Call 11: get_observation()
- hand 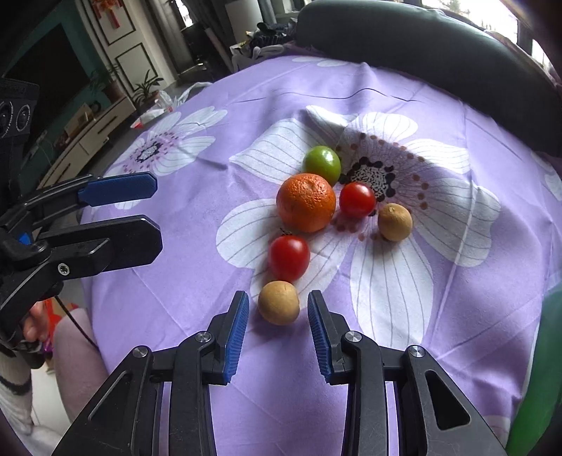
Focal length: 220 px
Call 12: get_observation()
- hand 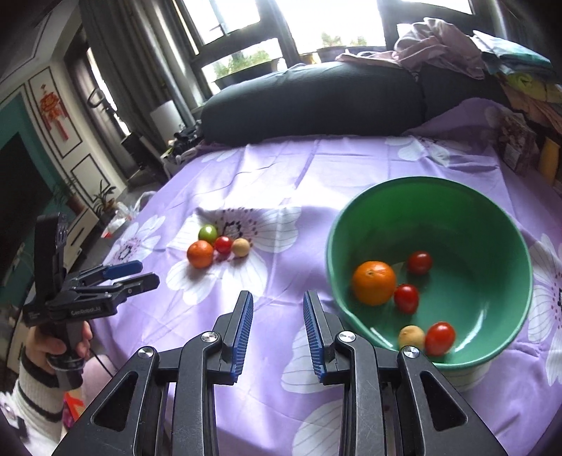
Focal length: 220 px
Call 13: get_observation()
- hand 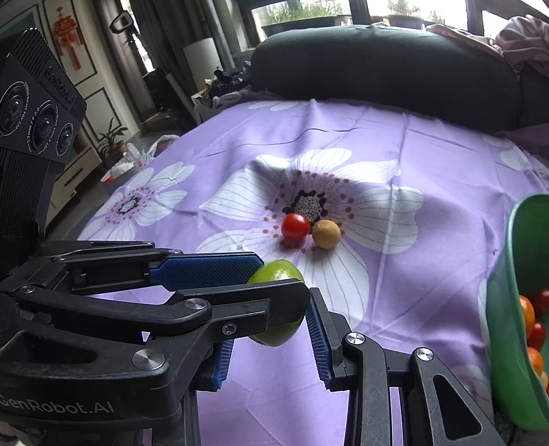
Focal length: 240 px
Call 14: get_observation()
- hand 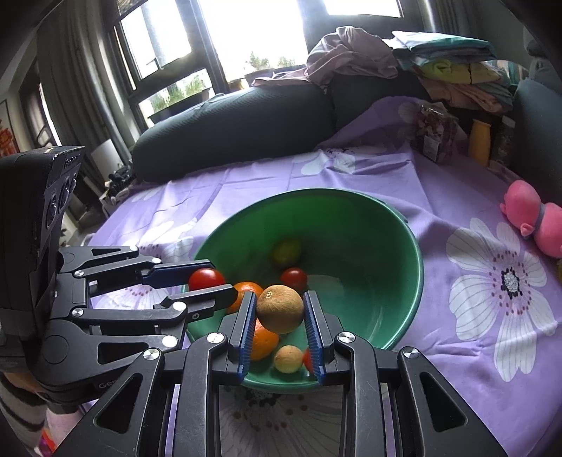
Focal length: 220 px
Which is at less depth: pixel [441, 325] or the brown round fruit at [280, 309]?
Pretty sure it's the brown round fruit at [280, 309].
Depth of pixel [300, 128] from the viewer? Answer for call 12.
About 56.3 cm from the camera.
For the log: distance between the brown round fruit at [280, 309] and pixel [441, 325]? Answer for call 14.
Just about 17.7 cm.
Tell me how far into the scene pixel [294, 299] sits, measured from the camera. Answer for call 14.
Depth: 11.0 cm.
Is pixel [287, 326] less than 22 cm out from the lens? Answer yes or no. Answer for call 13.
yes
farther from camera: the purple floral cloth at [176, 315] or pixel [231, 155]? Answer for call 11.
Looks like pixel [231, 155].
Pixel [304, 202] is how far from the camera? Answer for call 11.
Its depth is about 13.5 cm.
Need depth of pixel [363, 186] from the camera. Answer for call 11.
Maybe 14.8 cm.
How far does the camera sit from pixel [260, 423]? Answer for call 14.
Depth: 13.5 cm.
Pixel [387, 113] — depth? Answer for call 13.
Maybe 40.9 cm.
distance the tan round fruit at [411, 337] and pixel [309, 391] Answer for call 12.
Approximately 9.8 cm.
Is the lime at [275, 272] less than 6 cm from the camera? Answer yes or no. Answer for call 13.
no
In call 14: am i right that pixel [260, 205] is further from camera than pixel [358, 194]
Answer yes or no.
yes
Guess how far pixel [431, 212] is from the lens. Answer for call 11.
Pixel [431, 212] sits about 13.5 cm away.
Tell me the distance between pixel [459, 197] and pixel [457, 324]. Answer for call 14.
About 24.9 cm.
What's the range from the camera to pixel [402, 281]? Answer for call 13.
Somewhere near 16.6 cm.
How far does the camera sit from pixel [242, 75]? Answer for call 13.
The depth is 66.7 cm.
